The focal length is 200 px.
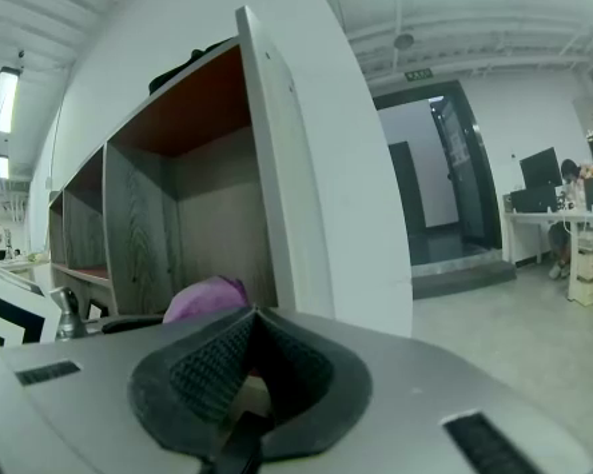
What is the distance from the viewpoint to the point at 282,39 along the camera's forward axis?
22.7 centimetres

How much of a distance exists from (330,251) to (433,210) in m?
3.448

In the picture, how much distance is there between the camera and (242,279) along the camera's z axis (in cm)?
29.3

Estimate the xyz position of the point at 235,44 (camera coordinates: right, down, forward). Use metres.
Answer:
(-0.043, -0.158, 0.115)

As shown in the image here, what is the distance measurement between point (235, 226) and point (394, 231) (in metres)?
0.210

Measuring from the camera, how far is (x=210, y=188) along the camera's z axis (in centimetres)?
29.5

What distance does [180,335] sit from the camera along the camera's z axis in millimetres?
70

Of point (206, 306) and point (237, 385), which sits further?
point (206, 306)

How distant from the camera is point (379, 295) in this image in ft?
0.771

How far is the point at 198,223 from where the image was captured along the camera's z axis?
0.308 metres

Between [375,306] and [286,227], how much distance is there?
0.178 meters

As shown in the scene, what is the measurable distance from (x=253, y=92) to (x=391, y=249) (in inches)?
8.25

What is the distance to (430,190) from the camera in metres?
2.909

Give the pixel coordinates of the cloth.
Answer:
(207, 299)

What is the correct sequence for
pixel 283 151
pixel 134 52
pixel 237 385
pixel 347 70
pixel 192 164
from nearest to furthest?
pixel 237 385
pixel 283 151
pixel 347 70
pixel 192 164
pixel 134 52

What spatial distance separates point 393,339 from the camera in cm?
7.7

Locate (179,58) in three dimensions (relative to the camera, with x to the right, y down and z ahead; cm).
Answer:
(-24.9, -40.1, 29.2)

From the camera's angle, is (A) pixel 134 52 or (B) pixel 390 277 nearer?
(B) pixel 390 277
